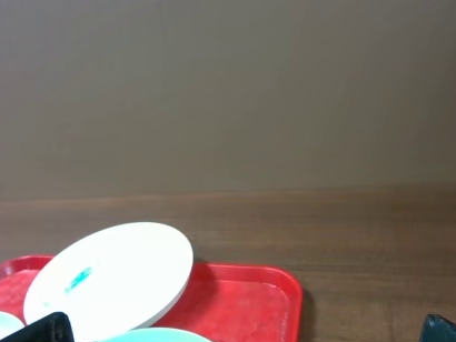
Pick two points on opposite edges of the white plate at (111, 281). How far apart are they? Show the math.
Actual span ~ 18.1 cm
Edges: (23, 309), (192, 256)
Span in the image = sqrt((192 - 23)**2 + (309 - 256)**2) = 177 px
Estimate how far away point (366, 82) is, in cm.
53.2
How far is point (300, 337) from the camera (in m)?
0.330
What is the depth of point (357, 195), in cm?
57.8
